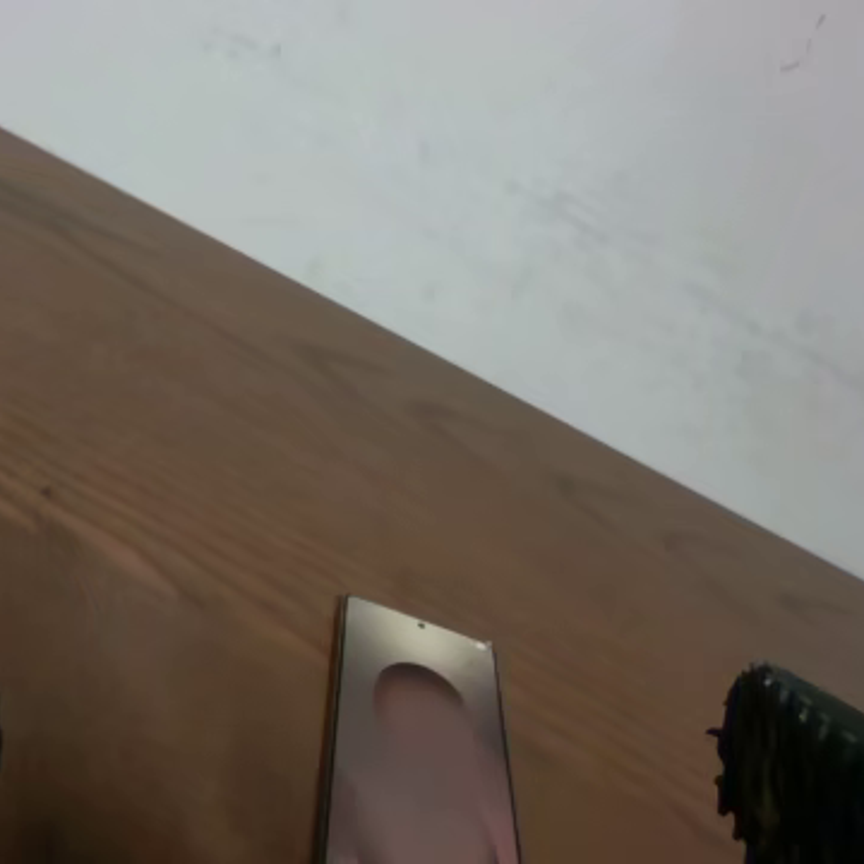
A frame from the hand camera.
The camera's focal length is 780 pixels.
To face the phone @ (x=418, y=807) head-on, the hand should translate 2.1 cm to the right and 17.7 cm down.
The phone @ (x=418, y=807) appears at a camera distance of 28.5 cm.
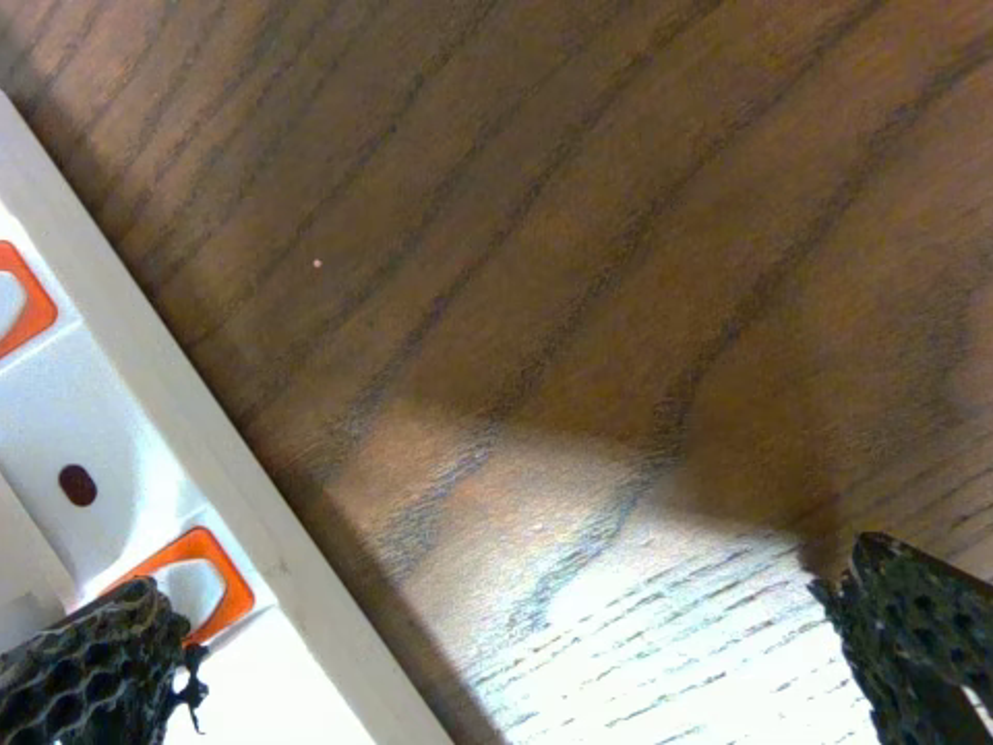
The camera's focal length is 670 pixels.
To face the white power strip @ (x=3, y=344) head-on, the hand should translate 7.3 cm to the left and 3.2 cm up.
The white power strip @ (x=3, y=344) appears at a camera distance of 10.2 cm.
